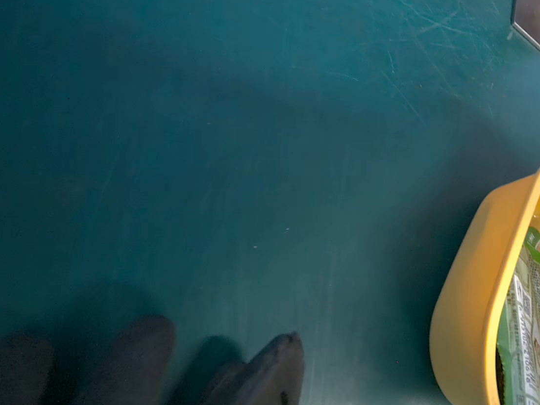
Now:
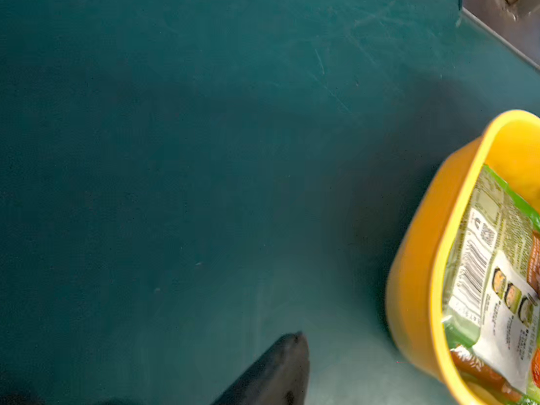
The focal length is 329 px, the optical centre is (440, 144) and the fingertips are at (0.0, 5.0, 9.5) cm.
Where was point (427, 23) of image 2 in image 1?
[482, 34]
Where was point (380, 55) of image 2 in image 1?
[441, 60]
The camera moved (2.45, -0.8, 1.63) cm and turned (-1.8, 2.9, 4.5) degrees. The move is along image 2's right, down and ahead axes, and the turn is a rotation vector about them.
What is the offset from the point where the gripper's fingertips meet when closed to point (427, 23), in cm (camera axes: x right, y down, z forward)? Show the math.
Same point in image 1: (482, 34)
Lens distortion: small
Without the rotation = (482, 34) rotated by (1.8, -2.9, -4.5) degrees = (456, 21)
Disparity in x = 456 - 427 = 29 px
Pixels from centre = 456 - 440 = 16 px
Depth = (focal length * move right - pixels from centre * move ahead) / disparity = (329 * 2.45 - 16 * 1.63) / 29 = (806.05 - 26.08) / 29 = 779.97 / 29 = 26.9 cm
Right of the camera ~ -1.1 cm
Down from the camera ~ -9.2 cm
Offset = (right, down, depth) - fingertips = (-1.1, -9.2, 26.9) - (0.0, 5.0, 9.5) = (-1.1, -14.2, 17.4) cm
Between the fingers? no
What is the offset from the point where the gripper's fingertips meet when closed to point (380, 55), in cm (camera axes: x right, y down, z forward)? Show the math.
Same point in image 1: (441, 60)
Lens distortion: small
Without the rotation = (441, 60) rotated by (1.8, -2.9, -4.5) degrees = (417, 50)
Disparity in x = 417 - 380 = 37 px
Pixels from centre = 417 - 440 = -23 px
Depth = (focal length * move right - pixels from centre * move ahead) / disparity = (329 * 2.45 - (-23) * 1.63) / 37 = (806.05 - (-37.49)) / 37 = 843.54 / 37 = 22.8 cm
Right of the camera ~ -4.2 cm
Down from the camera ~ -5.8 cm
Offset = (right, down, depth) - fingertips = (-4.2, -5.8, 22.8) - (0.0, 5.0, 9.5) = (-4.2, -10.8, 13.3) cm
Between the fingers? no
